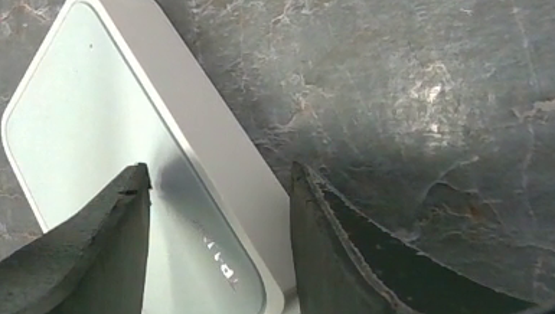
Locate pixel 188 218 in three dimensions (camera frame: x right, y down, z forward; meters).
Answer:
(-0.022, 0.015, 0.150)

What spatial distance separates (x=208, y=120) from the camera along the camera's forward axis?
157mm

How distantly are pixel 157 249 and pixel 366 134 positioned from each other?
60 millimetres

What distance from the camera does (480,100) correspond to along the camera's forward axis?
0.13 m

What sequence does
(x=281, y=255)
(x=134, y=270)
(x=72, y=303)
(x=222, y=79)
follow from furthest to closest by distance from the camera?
(x=222, y=79) > (x=281, y=255) > (x=134, y=270) > (x=72, y=303)

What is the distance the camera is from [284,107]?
6.15 inches

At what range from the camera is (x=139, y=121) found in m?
0.15

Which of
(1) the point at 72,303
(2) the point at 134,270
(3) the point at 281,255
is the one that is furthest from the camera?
(3) the point at 281,255

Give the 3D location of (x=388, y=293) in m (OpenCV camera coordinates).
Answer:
(0.013, 0.016, 0.078)

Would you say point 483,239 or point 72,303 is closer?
point 72,303

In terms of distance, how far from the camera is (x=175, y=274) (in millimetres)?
156

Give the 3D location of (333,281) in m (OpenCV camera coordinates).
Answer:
(0.008, 0.017, 0.090)

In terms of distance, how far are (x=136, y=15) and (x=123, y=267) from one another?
0.08 meters

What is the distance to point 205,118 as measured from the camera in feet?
0.52

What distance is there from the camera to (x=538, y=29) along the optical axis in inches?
4.69

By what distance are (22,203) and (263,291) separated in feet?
0.44

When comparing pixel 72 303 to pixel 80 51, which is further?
pixel 80 51

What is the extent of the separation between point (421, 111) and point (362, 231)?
0.138ft

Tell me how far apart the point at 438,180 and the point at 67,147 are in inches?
4.00

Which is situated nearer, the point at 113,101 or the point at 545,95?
the point at 545,95

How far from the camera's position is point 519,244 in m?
0.13

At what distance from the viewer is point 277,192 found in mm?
157

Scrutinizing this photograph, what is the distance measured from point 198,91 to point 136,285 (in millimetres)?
59
